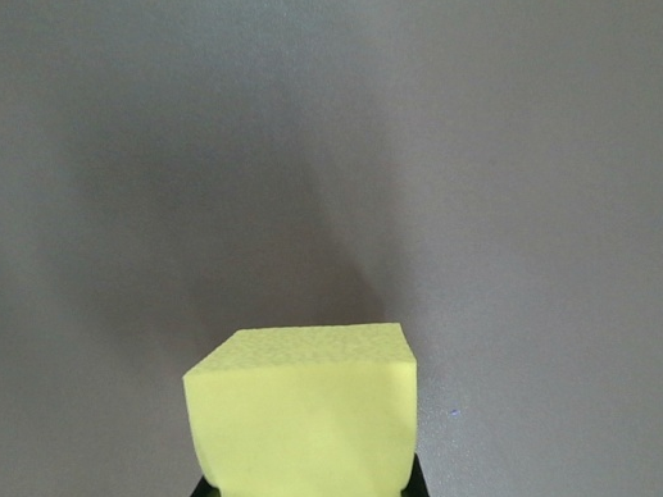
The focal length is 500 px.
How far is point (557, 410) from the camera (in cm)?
21.5
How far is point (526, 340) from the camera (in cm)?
21.1
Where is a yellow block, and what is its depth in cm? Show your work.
Position in the image: (303, 410)
Edge pixels: (200, 463), (413, 454)
Span in the image = sqrt((413 - 200)^2 + (463 - 454)^2) = 213 px
Real span: about 5.5 cm
Distance = focal length * real span / span in the image = 500 * 5.5 / 213 = 12.9 cm
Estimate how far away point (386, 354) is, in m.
0.132
